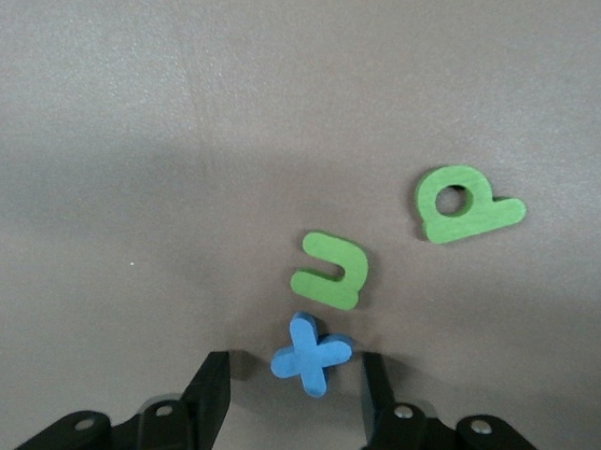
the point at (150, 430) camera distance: 0.107 meters
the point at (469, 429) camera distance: 0.103 meters
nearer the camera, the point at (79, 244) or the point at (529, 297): the point at (529, 297)
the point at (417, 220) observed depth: 0.143 meters
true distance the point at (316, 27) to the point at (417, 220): 0.074 meters
